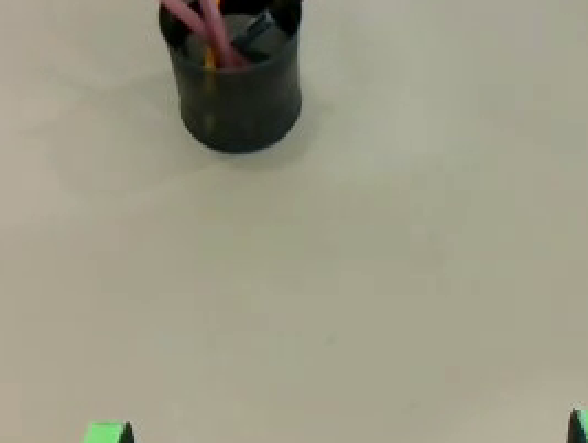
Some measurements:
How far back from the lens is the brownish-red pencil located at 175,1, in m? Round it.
approximately 0.44 metres
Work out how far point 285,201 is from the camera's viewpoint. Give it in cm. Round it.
approximately 51 centimetres
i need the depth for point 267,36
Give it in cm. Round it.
approximately 46 centimetres
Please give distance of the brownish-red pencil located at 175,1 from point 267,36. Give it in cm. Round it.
approximately 6 centimetres
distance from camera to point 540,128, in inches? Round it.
approximately 21 inches
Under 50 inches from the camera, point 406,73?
yes
